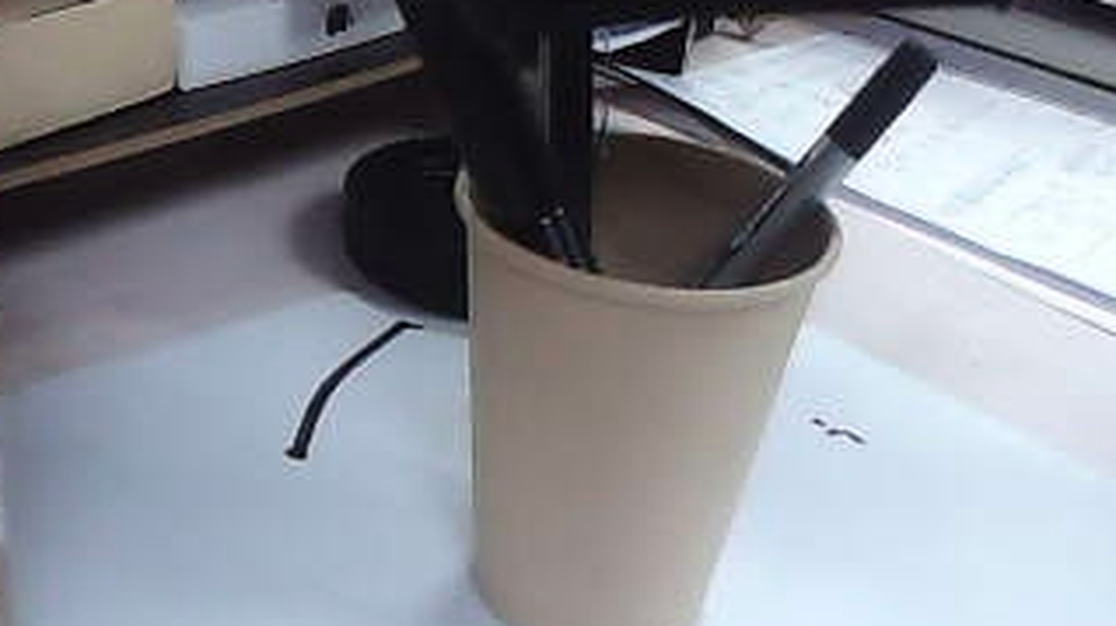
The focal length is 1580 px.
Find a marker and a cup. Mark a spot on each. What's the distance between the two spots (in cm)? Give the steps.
Marker: pixel (907, 64), depth: about 30.8 cm
Cup: pixel (620, 379), depth: about 29.5 cm
Gap across the image: about 8.3 cm
Depth gap = 30.8 - 29.5 = 1.3 cm
Distance = sqrt(gap across the image^2 + depth gap^2) = sqrt(8.3^2 + 1.3^2) = 8.4 cm
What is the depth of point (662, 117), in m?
0.611
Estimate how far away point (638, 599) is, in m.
0.334
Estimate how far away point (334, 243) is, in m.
0.486
